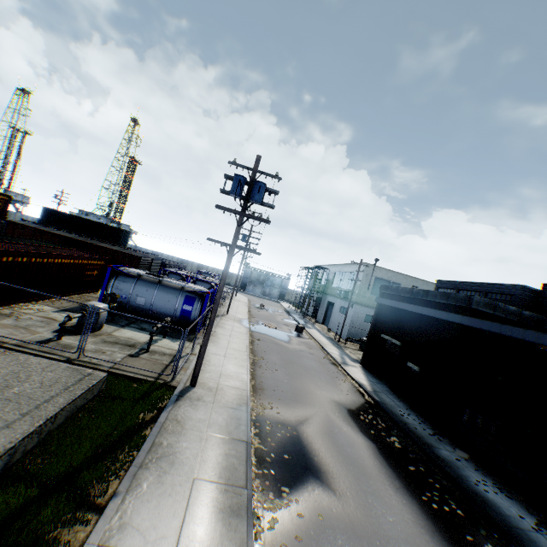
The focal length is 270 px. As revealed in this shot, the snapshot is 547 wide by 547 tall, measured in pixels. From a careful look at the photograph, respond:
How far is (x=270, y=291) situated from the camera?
222 feet

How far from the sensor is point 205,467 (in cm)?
712

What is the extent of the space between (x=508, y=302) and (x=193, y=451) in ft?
59.3

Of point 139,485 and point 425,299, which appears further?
point 425,299

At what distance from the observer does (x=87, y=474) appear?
6004 mm

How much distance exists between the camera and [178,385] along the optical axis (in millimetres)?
11062

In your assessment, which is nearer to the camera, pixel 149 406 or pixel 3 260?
pixel 149 406

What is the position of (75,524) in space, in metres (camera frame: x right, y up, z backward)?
(-3.67, -4.66, -5.08)

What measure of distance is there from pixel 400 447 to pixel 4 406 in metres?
13.5

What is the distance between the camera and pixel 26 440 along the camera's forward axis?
5.96 m

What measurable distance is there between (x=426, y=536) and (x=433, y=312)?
1002 centimetres

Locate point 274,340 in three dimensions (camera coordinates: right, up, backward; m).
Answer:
(0.11, -5.99, -24.44)

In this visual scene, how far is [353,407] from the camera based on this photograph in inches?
567

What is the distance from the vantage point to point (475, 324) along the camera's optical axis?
11969 millimetres

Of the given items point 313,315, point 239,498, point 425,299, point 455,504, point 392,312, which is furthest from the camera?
point 313,315

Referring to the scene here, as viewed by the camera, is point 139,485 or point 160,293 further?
point 160,293

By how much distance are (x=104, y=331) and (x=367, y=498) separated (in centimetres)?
1393

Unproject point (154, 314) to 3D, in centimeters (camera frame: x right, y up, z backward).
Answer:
(-824, -287, -1891)

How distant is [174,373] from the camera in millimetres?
11273

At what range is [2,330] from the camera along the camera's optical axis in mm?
11469

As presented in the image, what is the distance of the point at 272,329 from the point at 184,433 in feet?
69.5

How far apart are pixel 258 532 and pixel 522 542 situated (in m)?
7.78

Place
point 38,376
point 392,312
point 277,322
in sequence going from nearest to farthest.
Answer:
point 38,376 → point 392,312 → point 277,322
